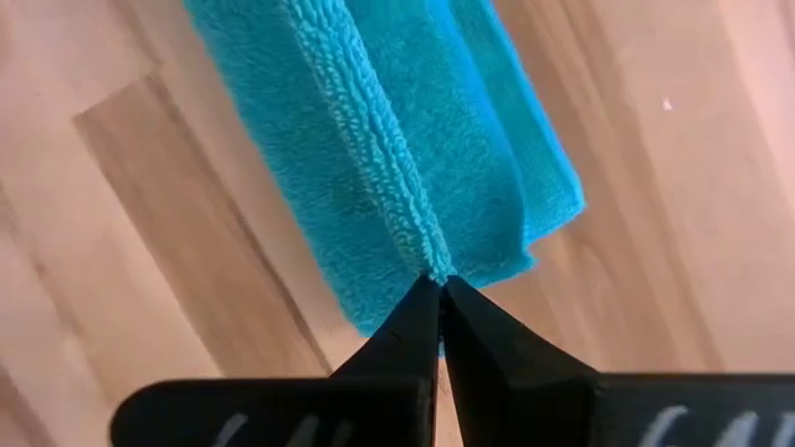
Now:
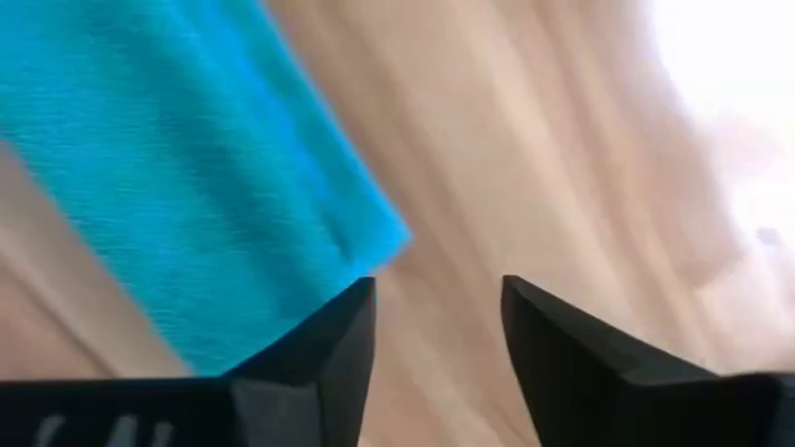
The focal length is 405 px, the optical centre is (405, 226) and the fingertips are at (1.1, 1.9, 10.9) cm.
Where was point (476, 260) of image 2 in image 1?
[665, 245]
